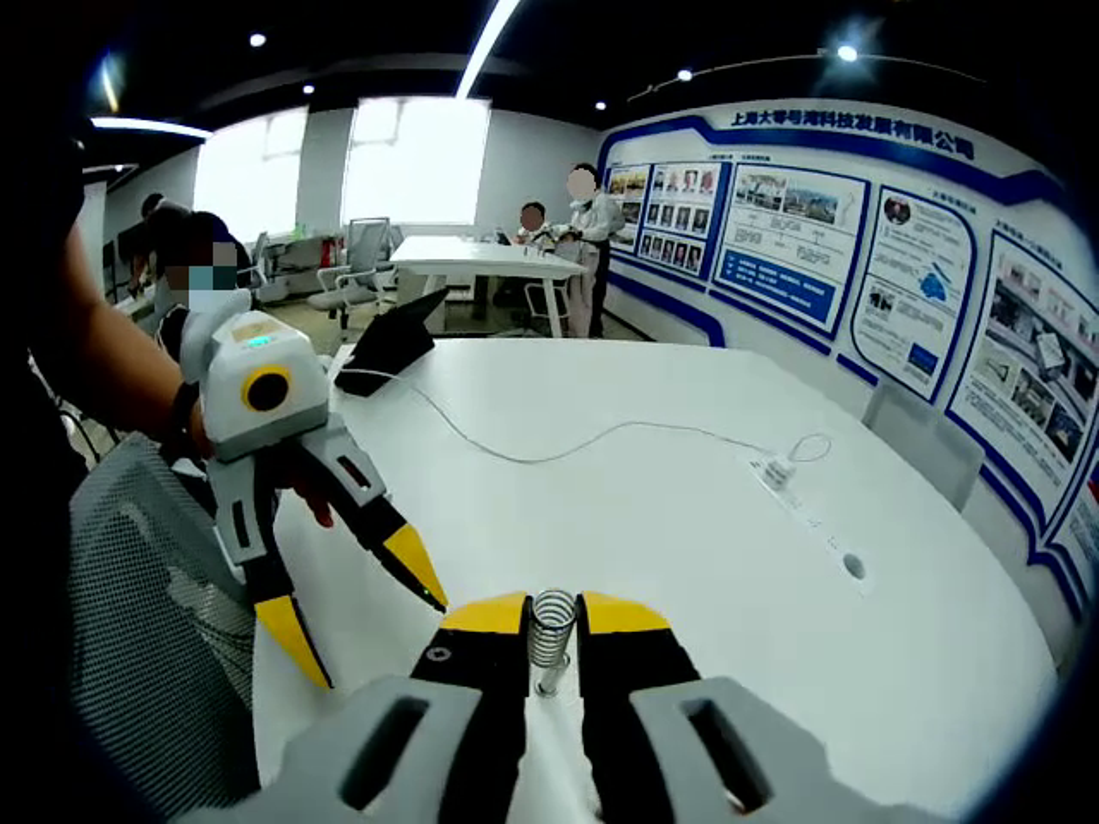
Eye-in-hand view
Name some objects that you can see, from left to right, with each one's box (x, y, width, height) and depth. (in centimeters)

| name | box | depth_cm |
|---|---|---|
| gray mesh chair | [307, 218, 83, 112] | 236.7 |
| white table | [390, 235, 194, 103] | 184.0 |
| blue white poster | [606, 165, 43, 87] | 345.7 |
| blue white poster | [637, 230, 69, 48] | 298.7 |
| blue white poster | [644, 163, 77, 77] | 273.4 |
| blue white poster | [716, 165, 153, 171] | 178.7 |
| white power strip | [745, 457, 131, 139] | 41.6 |
| white charger plug | [762, 455, 33, 36] | 40.9 |

